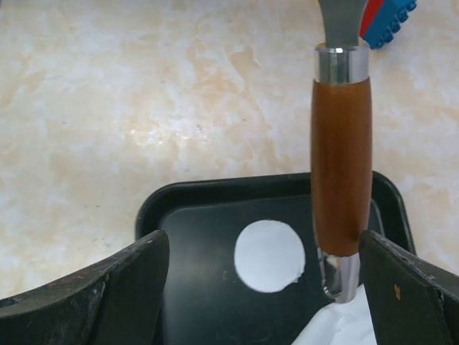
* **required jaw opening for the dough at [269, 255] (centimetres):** 6
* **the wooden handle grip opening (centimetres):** 2
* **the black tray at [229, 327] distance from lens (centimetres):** 29
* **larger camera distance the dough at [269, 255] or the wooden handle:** dough
